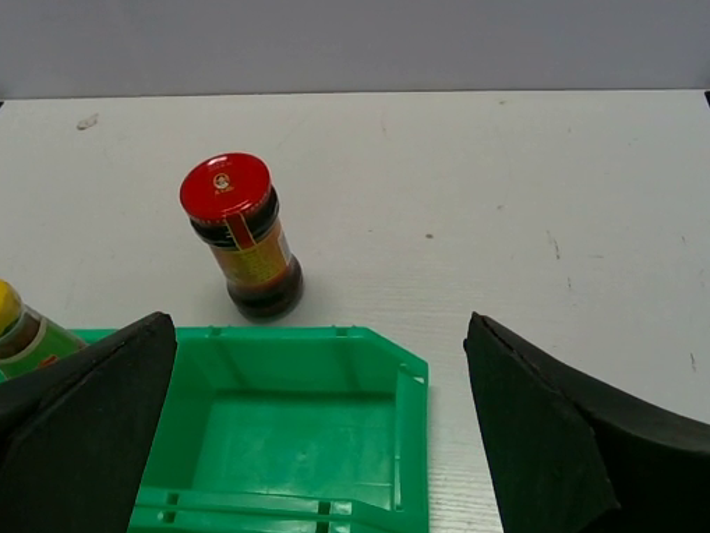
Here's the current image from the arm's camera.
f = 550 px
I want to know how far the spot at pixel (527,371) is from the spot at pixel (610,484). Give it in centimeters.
3.3 cm.
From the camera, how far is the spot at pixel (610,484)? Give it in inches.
2.8 in.
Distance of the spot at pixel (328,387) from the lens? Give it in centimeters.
41.5 cm.
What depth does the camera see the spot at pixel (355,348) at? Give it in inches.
14.5 in.
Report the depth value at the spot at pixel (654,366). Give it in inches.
16.0 in.
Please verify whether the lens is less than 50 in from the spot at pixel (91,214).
Yes.
